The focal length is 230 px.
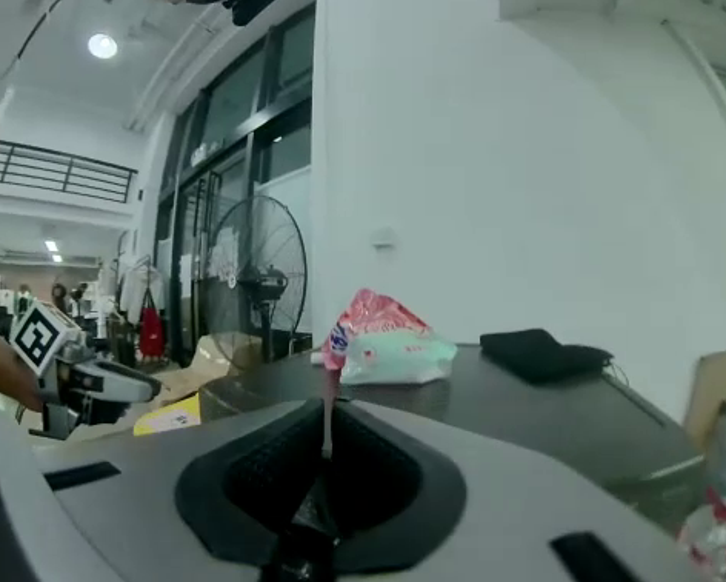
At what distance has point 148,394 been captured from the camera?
0.686ft

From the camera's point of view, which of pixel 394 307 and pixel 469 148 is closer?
pixel 394 307

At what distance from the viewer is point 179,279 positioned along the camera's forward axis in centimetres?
278.4

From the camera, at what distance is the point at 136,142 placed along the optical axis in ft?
11.552

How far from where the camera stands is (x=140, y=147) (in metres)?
3.646

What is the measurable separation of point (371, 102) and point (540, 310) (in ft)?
4.128

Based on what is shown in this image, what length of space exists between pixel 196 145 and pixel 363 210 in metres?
3.935

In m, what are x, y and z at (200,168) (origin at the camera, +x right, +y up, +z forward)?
(-2.076, 1.602, 2.378)

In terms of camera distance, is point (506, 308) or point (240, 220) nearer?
point (506, 308)

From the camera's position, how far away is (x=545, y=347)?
0.437m

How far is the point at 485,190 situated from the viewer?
852 millimetres

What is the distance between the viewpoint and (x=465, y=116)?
860 millimetres

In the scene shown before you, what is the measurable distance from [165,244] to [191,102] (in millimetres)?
3067

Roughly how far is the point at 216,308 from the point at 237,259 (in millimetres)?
642

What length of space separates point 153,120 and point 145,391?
6984 mm

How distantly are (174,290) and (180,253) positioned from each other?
55.7cm

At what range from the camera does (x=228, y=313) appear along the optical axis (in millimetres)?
2075

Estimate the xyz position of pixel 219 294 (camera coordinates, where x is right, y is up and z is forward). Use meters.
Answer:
(-1.478, -0.050, 2.143)

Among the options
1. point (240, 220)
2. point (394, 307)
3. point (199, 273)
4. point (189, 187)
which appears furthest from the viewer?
point (189, 187)

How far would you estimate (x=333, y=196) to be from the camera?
3.804 ft

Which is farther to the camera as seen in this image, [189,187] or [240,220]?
[189,187]

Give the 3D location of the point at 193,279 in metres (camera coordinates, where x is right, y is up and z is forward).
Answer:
(-1.990, 0.124, 2.325)

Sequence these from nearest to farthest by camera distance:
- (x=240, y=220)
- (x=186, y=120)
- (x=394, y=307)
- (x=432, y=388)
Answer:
(x=432, y=388) → (x=394, y=307) → (x=240, y=220) → (x=186, y=120)
